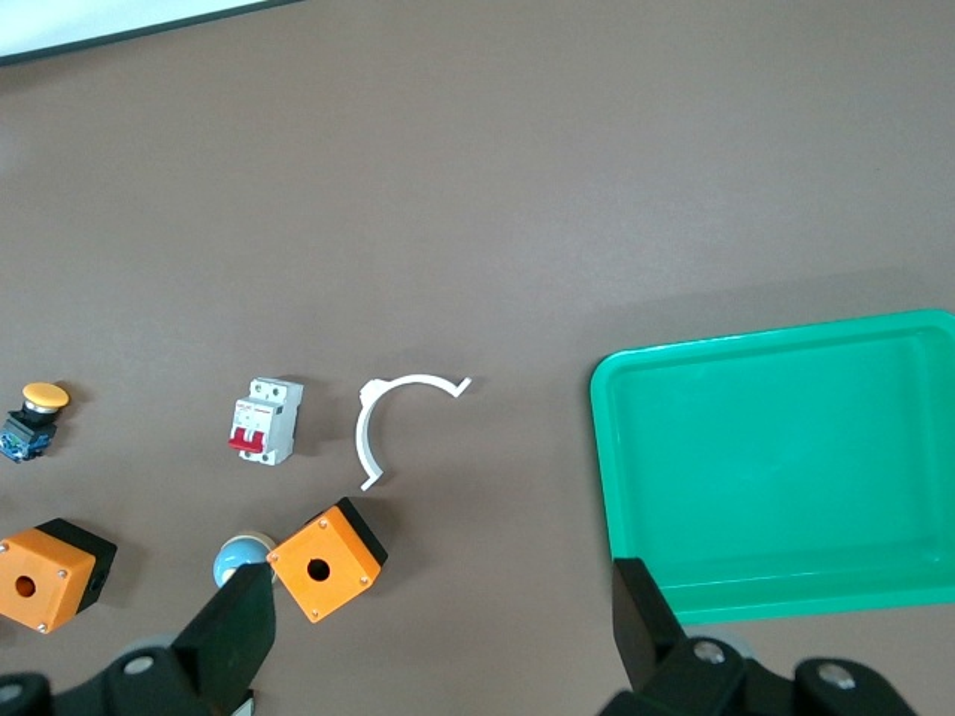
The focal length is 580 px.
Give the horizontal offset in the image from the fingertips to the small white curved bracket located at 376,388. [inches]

Left: 3.4 in.

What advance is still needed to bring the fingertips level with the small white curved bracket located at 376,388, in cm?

40.4 cm.

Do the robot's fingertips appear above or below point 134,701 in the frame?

Above.

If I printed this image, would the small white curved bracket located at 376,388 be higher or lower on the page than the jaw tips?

Higher.

